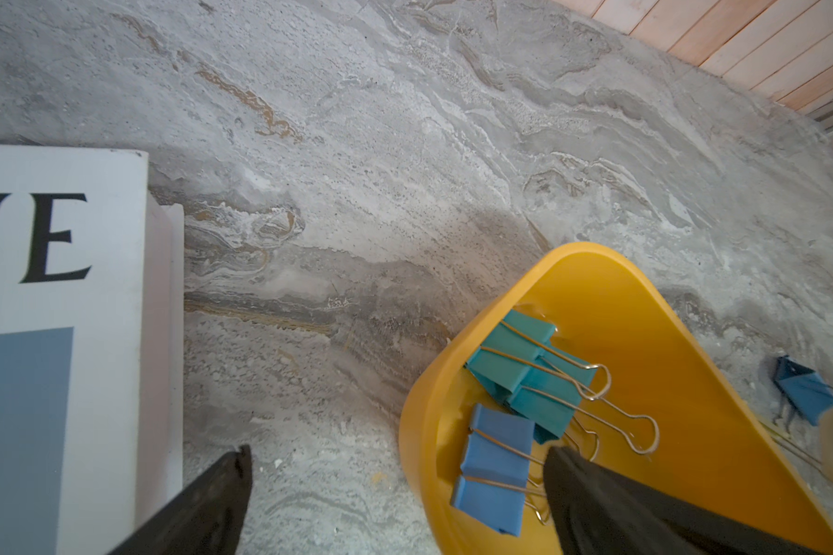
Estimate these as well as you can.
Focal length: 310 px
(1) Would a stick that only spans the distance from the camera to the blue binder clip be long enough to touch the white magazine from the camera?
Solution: yes
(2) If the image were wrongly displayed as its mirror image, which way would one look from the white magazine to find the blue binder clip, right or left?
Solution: left
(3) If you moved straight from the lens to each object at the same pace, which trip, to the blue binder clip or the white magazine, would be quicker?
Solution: the white magazine
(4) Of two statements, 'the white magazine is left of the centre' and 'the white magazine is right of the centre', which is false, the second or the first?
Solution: the second
